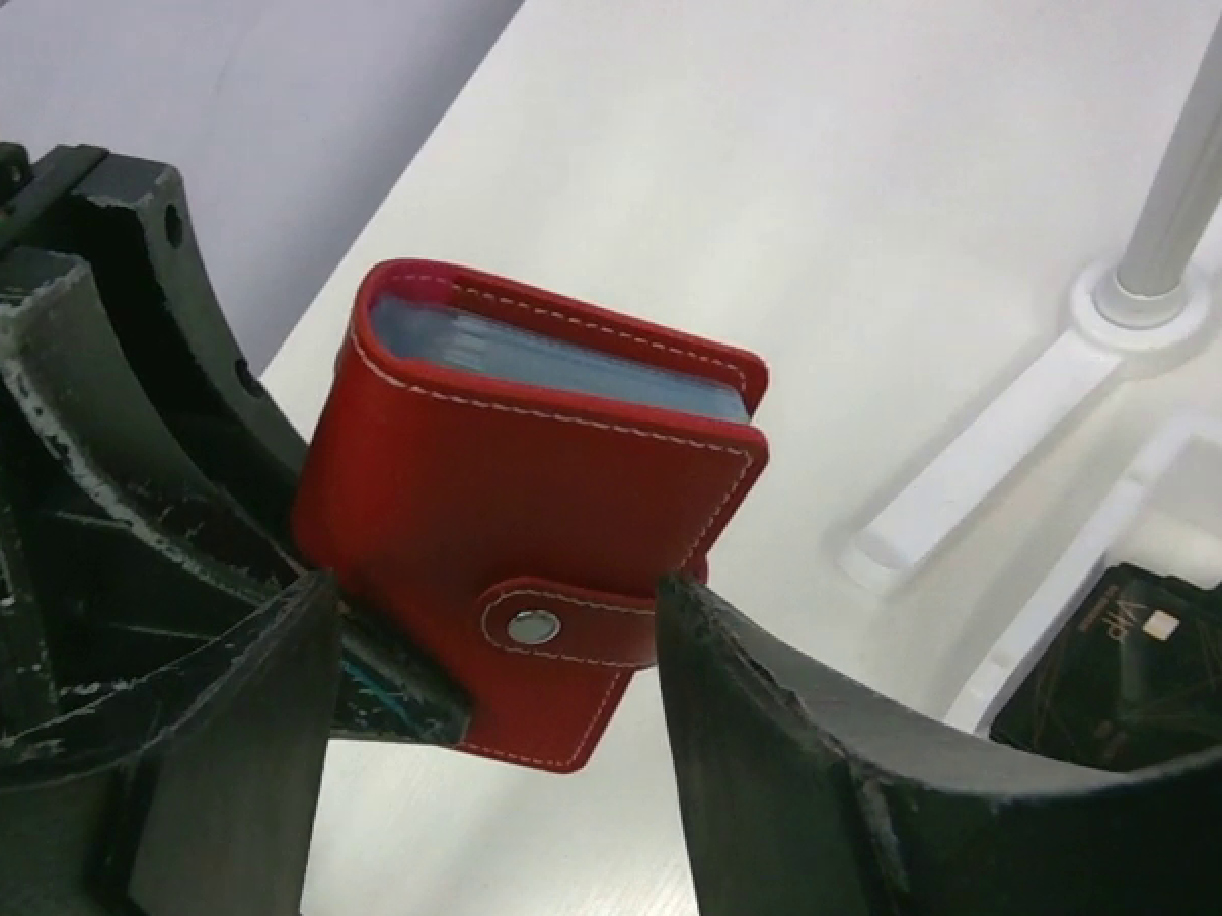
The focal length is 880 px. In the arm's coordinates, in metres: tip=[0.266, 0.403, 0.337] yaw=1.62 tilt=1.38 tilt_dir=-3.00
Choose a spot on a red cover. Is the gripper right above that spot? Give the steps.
Red cover: at (505, 497)
Where the gripper would land: (513, 601)
Offset right in the image ≈ 0.008 m
Offset up in the image ≈ 0.011 m
Image right, in the arm's axes = (cos(yaw), sin(yaw)) = (cos(1.62), sin(1.62)) = (-0.049, 0.999)
Image up, in the arm's axes = (-sin(yaw), cos(yaw)) = (-0.999, -0.049)
Move = offset right × image right + offset up × image up = 0.008 × (-0.049, 0.999) + 0.011 × (-0.999, -0.049) = (-0.011, 0.007) m
New position = tip + move = (0.266, 0.403) + (-0.011, 0.007) = (0.255, 0.410) m
Length of the move = √((-0.011)² + 0.007²) = 0.013 m
Lined up (within 0.02 m)? 0.013 < 0.02, so yes
